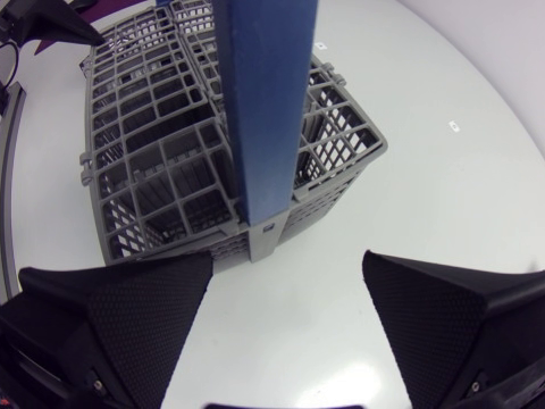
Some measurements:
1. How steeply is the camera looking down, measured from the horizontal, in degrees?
Around 69°
